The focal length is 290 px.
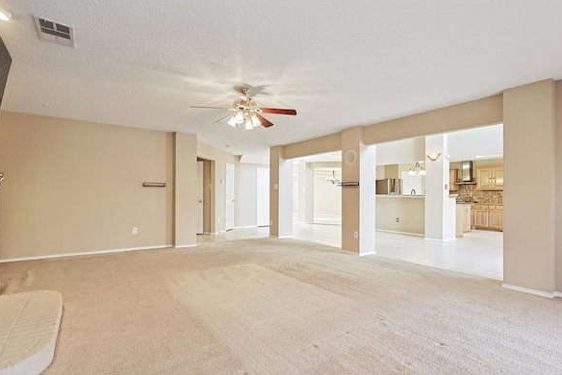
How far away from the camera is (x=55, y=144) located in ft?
16.3

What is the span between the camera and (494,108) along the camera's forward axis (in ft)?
12.2

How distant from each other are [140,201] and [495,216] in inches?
414

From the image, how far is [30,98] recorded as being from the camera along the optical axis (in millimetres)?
3951

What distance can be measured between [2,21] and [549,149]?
5.24m

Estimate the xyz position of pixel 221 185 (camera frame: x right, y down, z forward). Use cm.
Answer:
(-176, -7, 852)

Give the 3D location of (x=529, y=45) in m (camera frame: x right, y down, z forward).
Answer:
(2.14, -1.22, 2.50)

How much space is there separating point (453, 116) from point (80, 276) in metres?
5.58

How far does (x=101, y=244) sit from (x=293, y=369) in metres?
4.96

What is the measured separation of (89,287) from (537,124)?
548 cm

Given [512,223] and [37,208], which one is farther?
[37,208]

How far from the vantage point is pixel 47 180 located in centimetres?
490

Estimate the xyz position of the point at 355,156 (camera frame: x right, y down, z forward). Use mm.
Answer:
(1417, -592, 5477)

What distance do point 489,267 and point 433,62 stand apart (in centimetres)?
338

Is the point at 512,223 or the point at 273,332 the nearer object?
the point at 273,332

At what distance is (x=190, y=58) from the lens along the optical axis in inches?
109

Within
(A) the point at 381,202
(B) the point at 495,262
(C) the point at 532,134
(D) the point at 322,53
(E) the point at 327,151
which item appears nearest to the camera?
(D) the point at 322,53

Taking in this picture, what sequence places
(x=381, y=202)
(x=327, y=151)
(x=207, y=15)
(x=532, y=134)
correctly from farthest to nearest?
(x=381, y=202) > (x=327, y=151) > (x=532, y=134) > (x=207, y=15)

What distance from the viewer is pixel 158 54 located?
2.69 metres

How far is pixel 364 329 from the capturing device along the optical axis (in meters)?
2.31

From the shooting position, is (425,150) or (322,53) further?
(425,150)

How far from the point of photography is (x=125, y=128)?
5645mm

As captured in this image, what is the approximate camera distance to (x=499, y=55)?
2.66 metres
